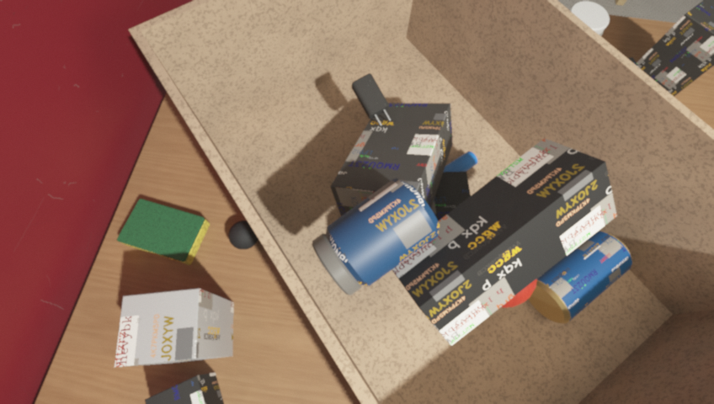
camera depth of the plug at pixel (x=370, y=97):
0.457 m.
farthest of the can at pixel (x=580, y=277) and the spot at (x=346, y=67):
The spot at (x=346, y=67).
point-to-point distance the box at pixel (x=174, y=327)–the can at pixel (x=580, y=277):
0.456 m.
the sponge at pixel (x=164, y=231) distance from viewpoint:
0.502 m.
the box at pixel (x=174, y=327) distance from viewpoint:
0.366 m.
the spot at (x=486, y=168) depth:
0.572 m.
